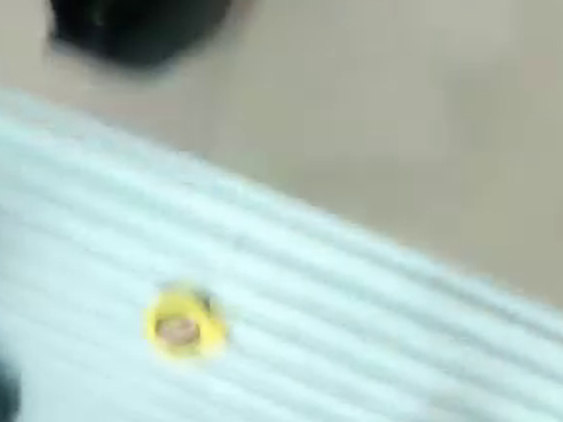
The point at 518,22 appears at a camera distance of 300 millimeters.
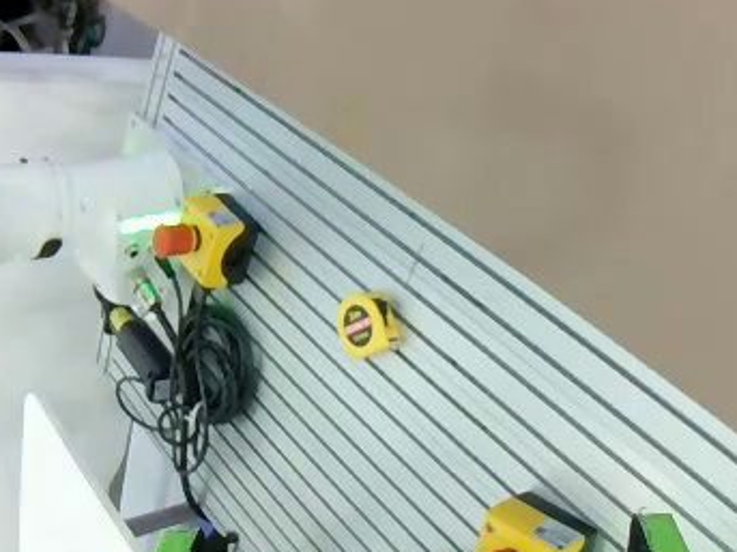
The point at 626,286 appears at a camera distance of 394 millimeters.
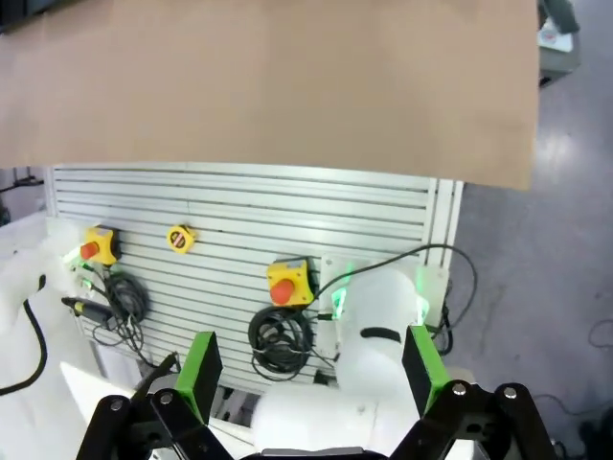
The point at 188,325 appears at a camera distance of 817 millimeters.
